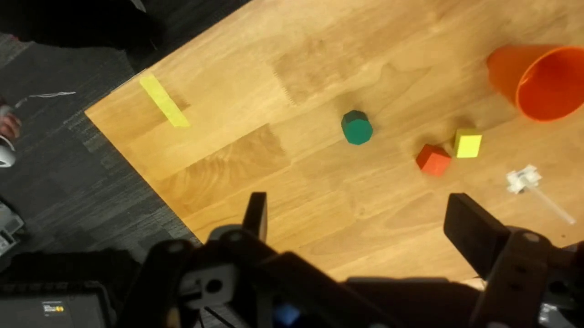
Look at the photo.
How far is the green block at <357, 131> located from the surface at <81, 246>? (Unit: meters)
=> Just about 1.700 meters.
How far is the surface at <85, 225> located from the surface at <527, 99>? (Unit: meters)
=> Just about 1.769 meters.
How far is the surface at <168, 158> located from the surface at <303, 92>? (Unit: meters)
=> Just about 0.238 meters.
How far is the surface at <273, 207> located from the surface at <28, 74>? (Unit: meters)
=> Just about 1.250 meters.
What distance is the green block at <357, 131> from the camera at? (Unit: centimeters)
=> Close to 45.2 centimeters.
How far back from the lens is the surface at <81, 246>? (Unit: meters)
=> About 1.645 meters from the camera.
